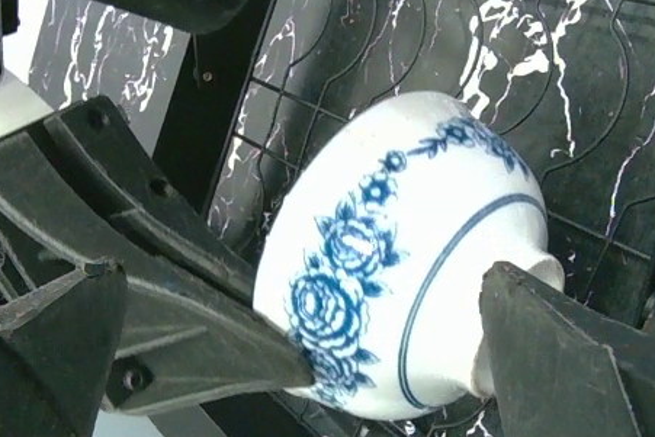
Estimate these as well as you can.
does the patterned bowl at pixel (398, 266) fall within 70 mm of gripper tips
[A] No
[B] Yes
B
